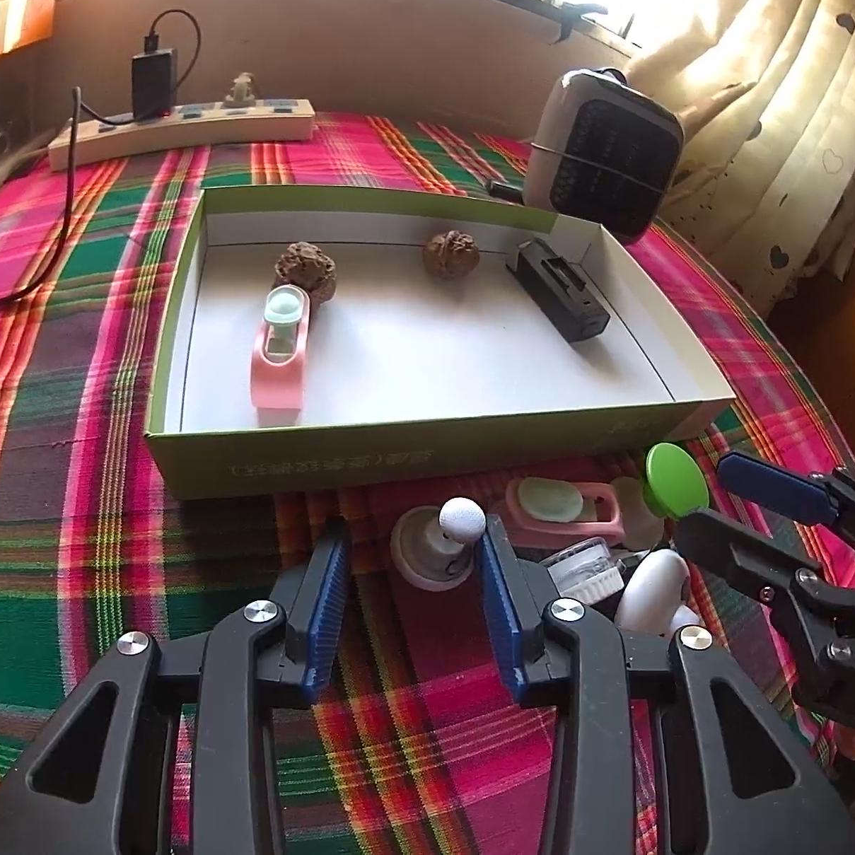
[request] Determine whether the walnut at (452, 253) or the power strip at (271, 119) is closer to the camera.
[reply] walnut
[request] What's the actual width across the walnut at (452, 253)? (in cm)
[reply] 2.8
